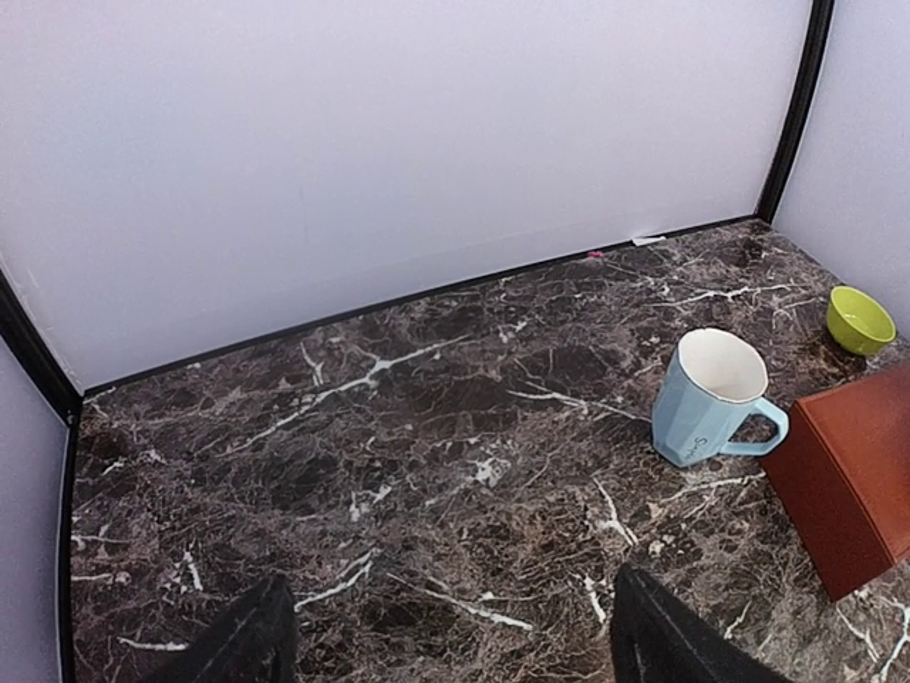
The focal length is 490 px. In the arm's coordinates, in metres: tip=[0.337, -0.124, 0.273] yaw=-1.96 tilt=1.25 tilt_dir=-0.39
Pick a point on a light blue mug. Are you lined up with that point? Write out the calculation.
Light blue mug: pixel (708, 359)
Spot straight below the gripper: below the image
Error right in the image ≈ 0.224 m
Error up in the image ≈ 0.237 m
Image right, in the arm's axes = (cos(yaw), sin(yaw)) = (cos(-1.96), sin(-1.96)) = (-0.379, -0.925)
Image up, in the arm's axes = (-sin(yaw), cos(yaw)) = (0.925, -0.379)
Move = error right · image right + error up · image up = 0.224 · (-0.379, -0.925) + 0.237 · (0.925, -0.379) = (0.134, -0.297) m
Goal = tip + move = (0.337, -0.124) + (0.134, -0.297) = (0.471, -0.421) m
Distance to move = √(0.134² + (-0.297)²) = 0.326 m
Lined up (within 0.02 m)? 0.326 ≥ 0.02, so no
